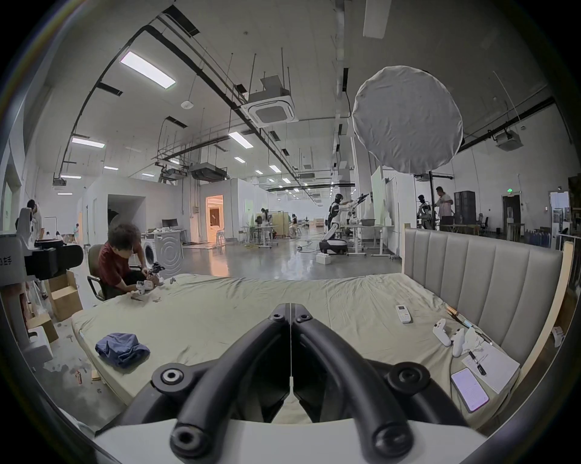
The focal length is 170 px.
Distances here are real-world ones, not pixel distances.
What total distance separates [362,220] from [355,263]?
1052 millimetres

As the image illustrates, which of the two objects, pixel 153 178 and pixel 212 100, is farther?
pixel 153 178

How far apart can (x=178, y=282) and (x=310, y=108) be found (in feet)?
22.095

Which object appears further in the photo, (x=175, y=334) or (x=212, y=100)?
(x=212, y=100)

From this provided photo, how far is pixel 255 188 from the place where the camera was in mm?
8070

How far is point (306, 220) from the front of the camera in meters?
7.477

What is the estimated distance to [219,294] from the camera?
3.215 feet

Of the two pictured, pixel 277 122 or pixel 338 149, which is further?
pixel 338 149

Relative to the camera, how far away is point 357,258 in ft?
12.134

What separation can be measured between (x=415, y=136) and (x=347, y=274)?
2250 millimetres

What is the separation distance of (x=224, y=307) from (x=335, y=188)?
7.496 m

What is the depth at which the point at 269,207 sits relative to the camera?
7.874m

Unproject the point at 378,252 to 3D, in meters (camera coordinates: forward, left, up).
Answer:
(3.951, -2.214, -0.524)

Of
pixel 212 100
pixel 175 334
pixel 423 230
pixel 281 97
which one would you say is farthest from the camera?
pixel 212 100

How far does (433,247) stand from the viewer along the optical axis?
28.64 inches

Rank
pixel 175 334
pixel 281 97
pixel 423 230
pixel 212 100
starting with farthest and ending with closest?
pixel 212 100 → pixel 281 97 → pixel 423 230 → pixel 175 334

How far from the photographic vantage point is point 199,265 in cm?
376.5

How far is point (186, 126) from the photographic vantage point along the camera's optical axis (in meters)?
5.378

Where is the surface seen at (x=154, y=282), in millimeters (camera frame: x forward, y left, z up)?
(1008, 1042, -383)

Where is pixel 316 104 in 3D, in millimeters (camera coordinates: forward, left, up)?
(5049, -934, 4623)

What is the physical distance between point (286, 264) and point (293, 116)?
10.839 ft

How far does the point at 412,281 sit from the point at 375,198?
3813 millimetres

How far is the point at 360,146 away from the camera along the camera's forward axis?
557.5 cm
